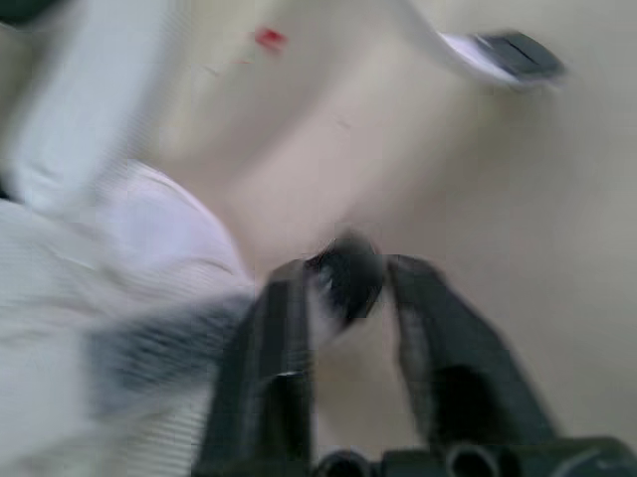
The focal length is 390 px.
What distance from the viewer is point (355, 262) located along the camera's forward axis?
0.095 m

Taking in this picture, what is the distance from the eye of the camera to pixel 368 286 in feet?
0.301

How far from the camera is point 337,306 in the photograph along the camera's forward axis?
0.297 feet

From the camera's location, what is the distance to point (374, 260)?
0.329ft

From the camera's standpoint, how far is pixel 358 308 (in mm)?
94

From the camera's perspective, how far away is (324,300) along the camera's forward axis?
0.300 feet

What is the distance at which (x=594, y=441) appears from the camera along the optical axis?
55mm
